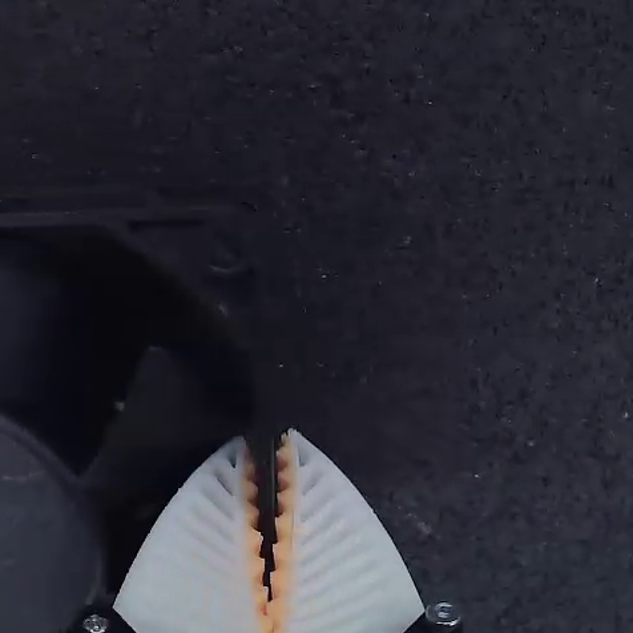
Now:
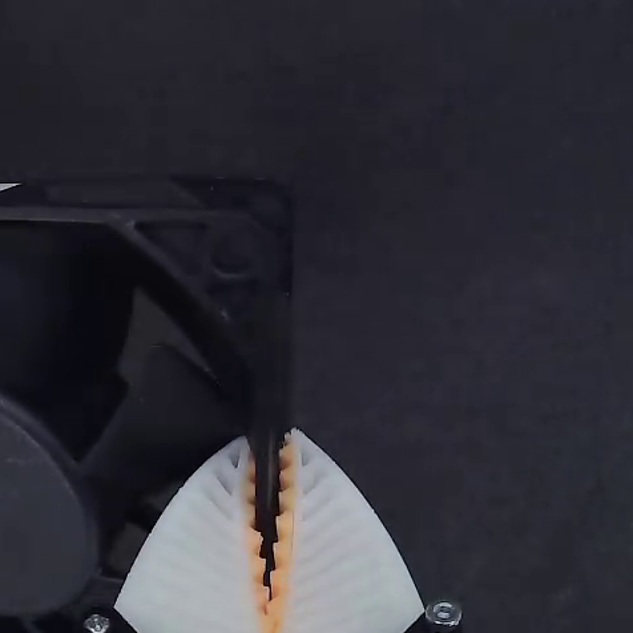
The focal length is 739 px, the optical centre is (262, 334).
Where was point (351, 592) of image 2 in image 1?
moved
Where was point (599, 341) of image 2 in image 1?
out of view
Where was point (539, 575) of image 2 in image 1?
out of view
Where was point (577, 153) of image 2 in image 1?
[500, 476]
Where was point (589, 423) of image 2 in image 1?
out of view
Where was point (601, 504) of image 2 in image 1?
out of view
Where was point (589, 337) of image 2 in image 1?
out of view
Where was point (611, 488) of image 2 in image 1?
out of view
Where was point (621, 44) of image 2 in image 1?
out of view
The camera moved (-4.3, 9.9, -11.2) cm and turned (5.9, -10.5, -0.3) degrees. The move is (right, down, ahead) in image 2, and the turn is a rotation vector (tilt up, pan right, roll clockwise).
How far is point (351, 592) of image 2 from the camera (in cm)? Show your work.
Same point in image 1: it moved, so can't triangulate
Depth ≈ 11.1 cm
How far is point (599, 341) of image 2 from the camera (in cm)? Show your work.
Same point in image 1: out of view, so can't triangulate
Depth ≈ 22.9 cm
